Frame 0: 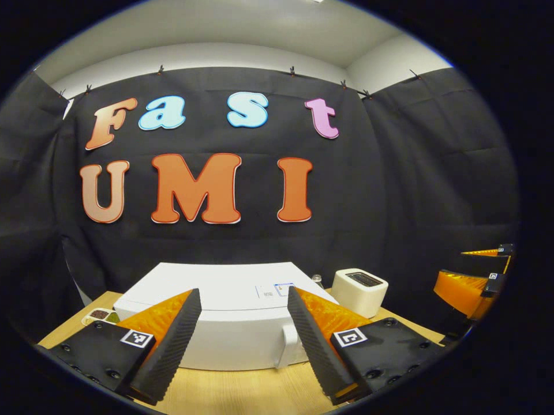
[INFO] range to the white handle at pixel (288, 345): 0.227 m.
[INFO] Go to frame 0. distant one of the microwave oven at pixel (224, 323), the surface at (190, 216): The surface at (190, 216).
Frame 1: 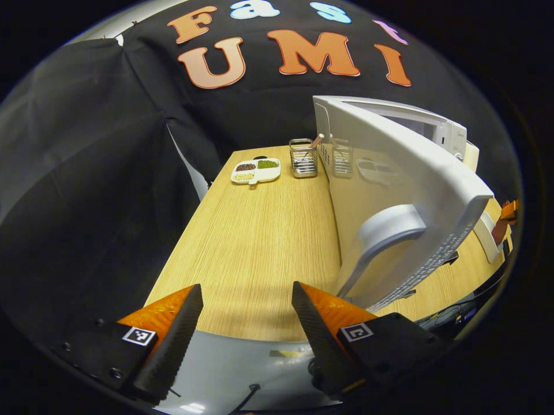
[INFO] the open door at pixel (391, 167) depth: 0.143 m.
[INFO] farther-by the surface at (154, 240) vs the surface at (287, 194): 0.198 m.
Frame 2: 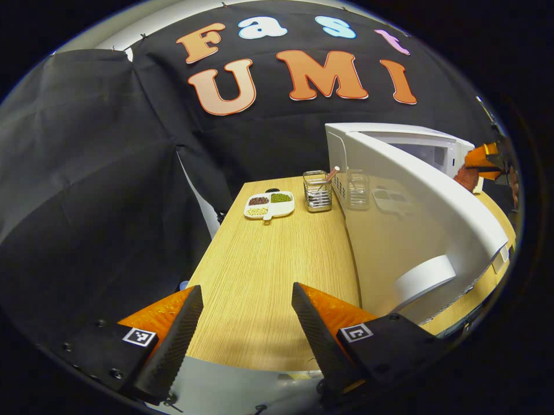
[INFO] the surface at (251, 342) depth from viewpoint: 0.220 m.
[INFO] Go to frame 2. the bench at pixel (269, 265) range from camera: 0.389 m.
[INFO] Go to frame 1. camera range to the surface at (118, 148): 0.474 m.
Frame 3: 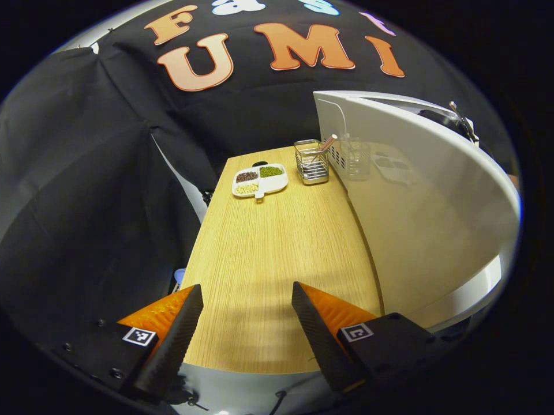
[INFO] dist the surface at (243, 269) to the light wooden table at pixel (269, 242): 0.084 m.
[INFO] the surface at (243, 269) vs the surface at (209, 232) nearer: The surface at (243, 269).
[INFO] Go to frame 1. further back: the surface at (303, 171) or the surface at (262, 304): The surface at (303, 171).
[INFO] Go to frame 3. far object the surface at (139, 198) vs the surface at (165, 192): The surface at (165, 192).
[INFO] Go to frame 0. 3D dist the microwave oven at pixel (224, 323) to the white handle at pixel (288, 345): 0.121 m.
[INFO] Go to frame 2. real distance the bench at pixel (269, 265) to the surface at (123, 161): 0.661 m.
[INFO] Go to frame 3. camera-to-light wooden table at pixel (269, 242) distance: 0.368 m.
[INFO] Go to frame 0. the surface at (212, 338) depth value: 0.229 m.
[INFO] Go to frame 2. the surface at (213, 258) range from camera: 0.414 m.
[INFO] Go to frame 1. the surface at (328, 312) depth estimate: 0.093 m.
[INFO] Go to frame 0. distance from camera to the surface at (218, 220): 0.701 m.
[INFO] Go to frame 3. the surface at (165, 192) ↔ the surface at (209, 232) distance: 0.541 m.
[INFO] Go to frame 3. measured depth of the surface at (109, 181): 0.434 m.
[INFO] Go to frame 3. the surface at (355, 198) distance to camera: 0.375 m.
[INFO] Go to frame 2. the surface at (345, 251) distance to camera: 0.403 m.
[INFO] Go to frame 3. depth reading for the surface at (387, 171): 0.217 m.
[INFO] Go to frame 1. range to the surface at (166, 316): 0.075 m.
